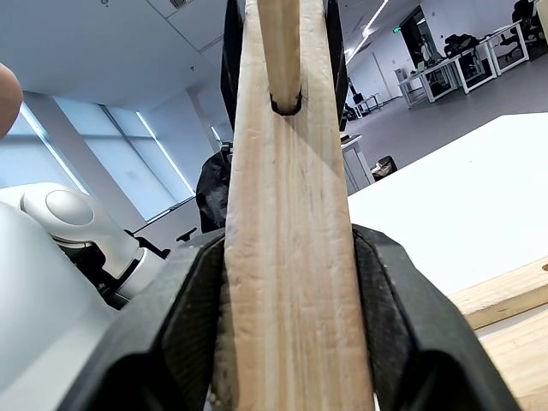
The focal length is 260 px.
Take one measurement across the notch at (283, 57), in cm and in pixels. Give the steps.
Real size ≈ 1.1 cm
Edges: (265, 58), (300, 57)
Apparent size = sqrt((300 - 265)^2 + (58 - 57)^2) = 35 px
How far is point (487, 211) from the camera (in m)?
0.384
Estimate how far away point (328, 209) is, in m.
0.084
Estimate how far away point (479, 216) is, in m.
0.385
